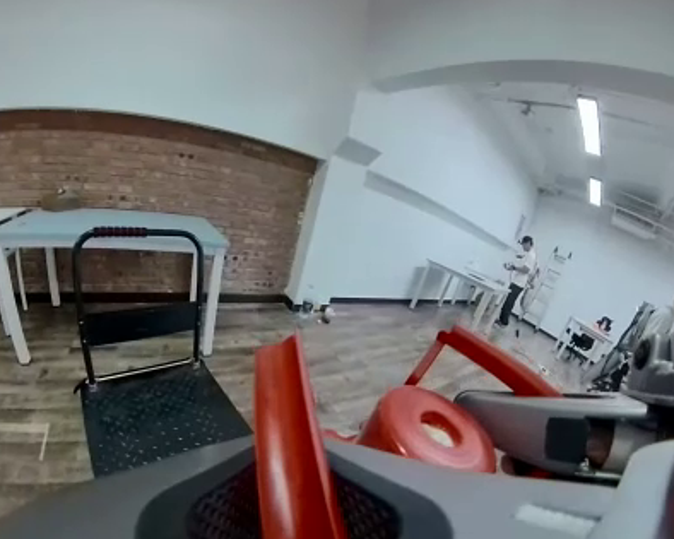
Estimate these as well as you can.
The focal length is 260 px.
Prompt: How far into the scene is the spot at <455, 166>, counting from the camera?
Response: 3.32 meters

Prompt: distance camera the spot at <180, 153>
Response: 1.55 meters

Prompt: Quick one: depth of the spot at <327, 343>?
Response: 2.03 meters

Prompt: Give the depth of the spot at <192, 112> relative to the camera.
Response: 1.42 meters

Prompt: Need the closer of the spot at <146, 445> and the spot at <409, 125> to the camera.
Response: the spot at <146, 445>

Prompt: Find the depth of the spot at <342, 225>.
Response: 2.39 meters

